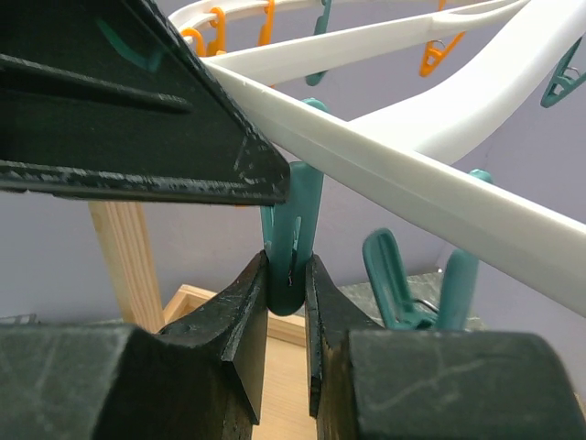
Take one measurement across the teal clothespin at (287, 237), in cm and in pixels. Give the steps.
True span ≈ 1.8 cm
Endpoints: (263, 234), (313, 241)
Span in pixels = √((313 - 263)² + (241 - 234)²) = 50 px
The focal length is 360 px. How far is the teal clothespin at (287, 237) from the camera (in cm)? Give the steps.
Distance from the camera = focal length × true span / span in pixels = 360 × 1.8 / 50 = 13.0 cm
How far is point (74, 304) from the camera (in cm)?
54.5
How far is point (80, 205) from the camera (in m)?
0.46
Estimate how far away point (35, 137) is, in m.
0.08
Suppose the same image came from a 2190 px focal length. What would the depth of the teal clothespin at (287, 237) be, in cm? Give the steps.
Distance from the camera = focal length × true span / span in pixels = 2190 × 1.8 / 50 = 78.8 cm
